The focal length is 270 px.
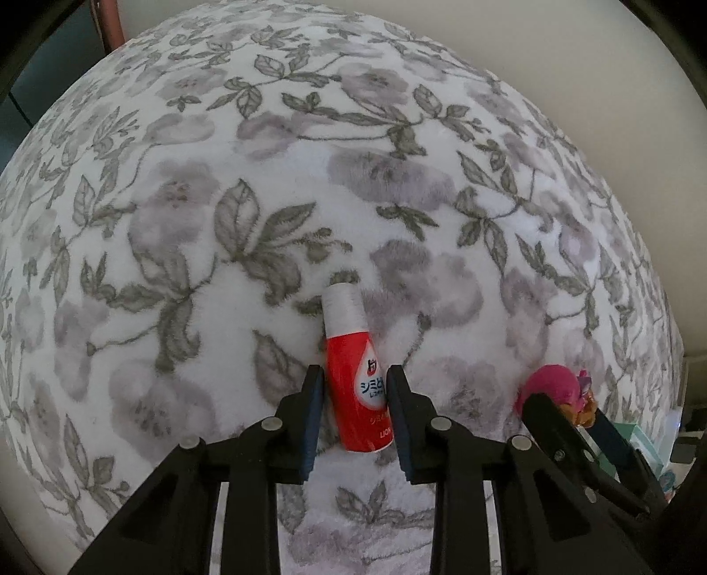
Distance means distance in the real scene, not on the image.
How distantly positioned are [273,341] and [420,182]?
145 millimetres

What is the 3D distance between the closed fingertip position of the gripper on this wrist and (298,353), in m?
0.031

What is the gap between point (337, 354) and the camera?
122mm

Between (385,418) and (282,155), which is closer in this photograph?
(385,418)

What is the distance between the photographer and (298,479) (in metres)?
0.065

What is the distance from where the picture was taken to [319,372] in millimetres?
119

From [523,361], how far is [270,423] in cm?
17.5

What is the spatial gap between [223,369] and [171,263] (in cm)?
7.0

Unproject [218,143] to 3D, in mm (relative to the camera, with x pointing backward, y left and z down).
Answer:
(-151, 95, -114)

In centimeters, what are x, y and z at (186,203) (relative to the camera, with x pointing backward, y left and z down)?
(-14.0, 10.5, -6.3)

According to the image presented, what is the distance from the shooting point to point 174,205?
0.139 meters

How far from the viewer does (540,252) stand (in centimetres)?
19.0

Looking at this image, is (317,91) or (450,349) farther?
(317,91)

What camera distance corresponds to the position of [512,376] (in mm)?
163

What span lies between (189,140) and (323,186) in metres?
0.113

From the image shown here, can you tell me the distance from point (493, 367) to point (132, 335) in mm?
229

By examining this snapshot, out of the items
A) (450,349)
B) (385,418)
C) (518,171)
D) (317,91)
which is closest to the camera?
(385,418)

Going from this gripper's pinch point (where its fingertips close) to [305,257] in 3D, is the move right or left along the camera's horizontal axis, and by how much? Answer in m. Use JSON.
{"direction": "left", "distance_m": 0.026}

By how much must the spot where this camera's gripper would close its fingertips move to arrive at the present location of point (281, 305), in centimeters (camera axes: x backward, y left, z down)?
(-1.2, 3.8, -3.4)

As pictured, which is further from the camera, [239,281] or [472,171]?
[472,171]

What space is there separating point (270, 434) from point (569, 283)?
0.864ft

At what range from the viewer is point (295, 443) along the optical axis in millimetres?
74

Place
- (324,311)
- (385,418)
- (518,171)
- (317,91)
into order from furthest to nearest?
(518,171) → (317,91) → (324,311) → (385,418)

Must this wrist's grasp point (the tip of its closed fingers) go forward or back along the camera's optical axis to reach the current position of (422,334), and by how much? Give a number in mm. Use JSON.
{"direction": "forward", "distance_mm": 25}

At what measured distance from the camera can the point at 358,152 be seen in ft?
0.558

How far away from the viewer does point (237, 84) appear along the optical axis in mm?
168

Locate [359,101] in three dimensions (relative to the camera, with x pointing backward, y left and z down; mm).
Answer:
(-185, -6, -173)
